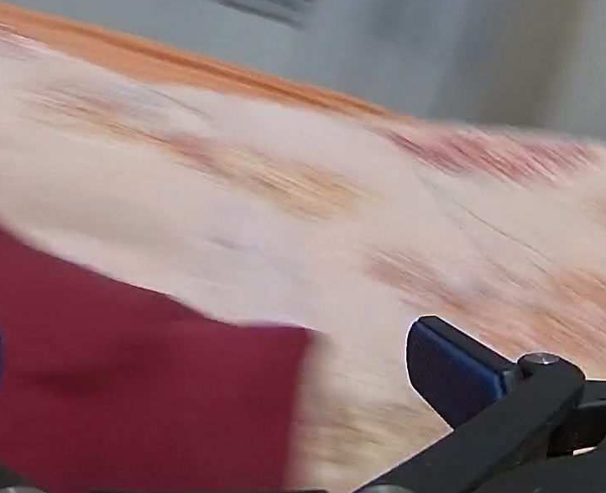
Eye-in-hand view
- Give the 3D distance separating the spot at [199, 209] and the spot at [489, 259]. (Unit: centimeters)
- They're about 21.9cm apart.
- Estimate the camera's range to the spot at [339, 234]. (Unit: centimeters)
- I'd say 40.7cm.
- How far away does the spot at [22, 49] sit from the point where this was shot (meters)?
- It's roughly 0.489m from the lens.
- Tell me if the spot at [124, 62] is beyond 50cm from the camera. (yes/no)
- Yes.
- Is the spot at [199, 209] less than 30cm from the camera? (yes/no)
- No.
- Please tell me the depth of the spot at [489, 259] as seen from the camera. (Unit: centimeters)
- Approximately 45.0cm.
